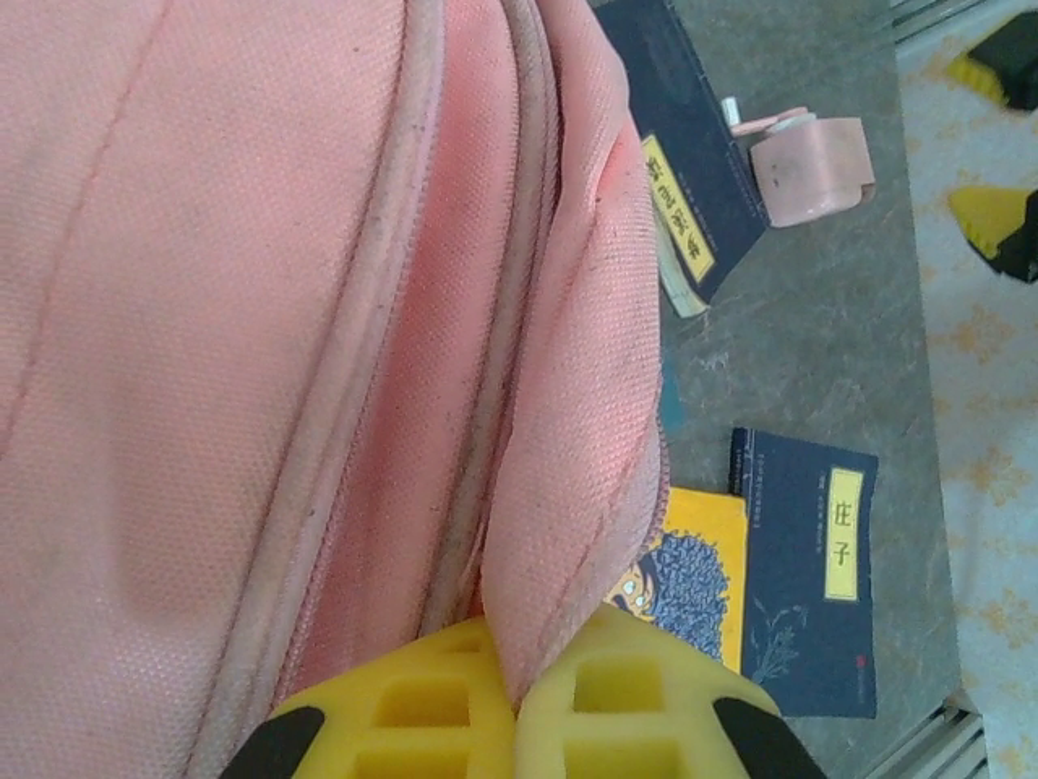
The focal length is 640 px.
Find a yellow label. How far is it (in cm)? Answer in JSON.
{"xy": [669, 198], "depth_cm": 39.6}
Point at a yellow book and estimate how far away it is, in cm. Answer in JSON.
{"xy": [686, 585], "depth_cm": 37.3}
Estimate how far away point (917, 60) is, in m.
0.676
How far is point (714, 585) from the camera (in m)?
0.387
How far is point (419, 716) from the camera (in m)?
0.071
